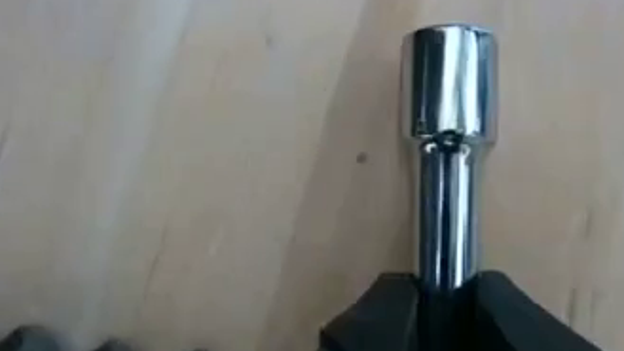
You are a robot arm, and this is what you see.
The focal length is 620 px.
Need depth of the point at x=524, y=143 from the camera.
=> The distance from the camera to the point at x=524, y=143 is 4.0 inches.
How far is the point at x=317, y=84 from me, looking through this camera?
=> The range from the camera to the point at x=317, y=84 is 4.2 inches.
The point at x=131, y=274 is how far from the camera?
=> Seen from the camera, the point at x=131, y=274 lies at a depth of 4.1 inches.
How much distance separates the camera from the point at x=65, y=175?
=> The distance between the lens and the point at x=65, y=175 is 4.3 inches.
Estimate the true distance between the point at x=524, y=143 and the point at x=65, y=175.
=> Measured point to point, the point at x=524, y=143 and the point at x=65, y=175 are 3.1 inches apart.
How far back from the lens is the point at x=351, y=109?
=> The point at x=351, y=109 appears at a camera distance of 4.1 inches.
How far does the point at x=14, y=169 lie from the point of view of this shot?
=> The distance between the lens and the point at x=14, y=169 is 4.4 inches.
